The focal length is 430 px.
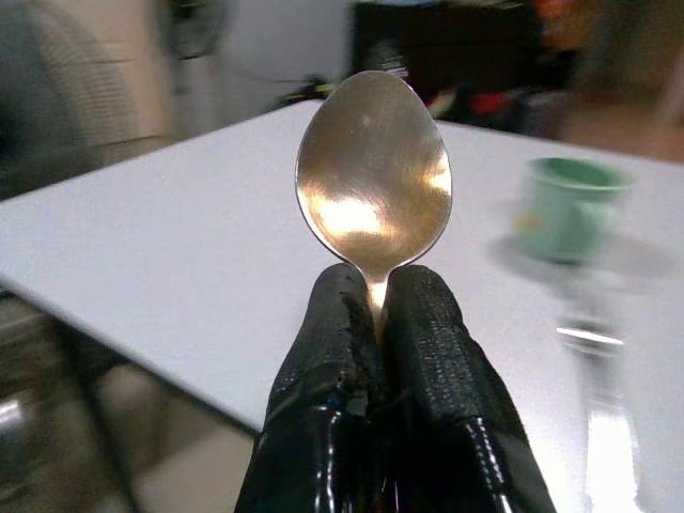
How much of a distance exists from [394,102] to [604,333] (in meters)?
0.28

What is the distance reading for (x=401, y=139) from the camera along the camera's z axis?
121 mm

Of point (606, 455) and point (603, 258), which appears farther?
point (603, 258)

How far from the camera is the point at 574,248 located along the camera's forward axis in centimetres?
37.5

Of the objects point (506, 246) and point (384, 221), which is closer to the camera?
point (384, 221)

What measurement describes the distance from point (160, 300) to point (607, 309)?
35.7cm

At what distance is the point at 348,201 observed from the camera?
116 millimetres

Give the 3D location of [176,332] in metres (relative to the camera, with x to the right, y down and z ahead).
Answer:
(-0.121, 0.059, 0.322)

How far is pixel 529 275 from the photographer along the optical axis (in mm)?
383

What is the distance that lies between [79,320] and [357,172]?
0.31 metres

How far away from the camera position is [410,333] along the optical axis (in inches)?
2.72

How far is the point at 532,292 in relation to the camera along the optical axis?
36.3 centimetres

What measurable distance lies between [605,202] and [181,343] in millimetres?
349

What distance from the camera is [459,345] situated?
0.07 meters

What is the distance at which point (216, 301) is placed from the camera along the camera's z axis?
35.0cm

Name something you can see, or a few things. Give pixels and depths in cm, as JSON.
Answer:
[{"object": "gold spoon", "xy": [373, 176], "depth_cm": 11.9}]

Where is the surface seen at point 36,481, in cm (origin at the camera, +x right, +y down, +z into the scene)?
(-59.4, 44.7, 85.7)

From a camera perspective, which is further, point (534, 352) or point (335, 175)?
point (534, 352)
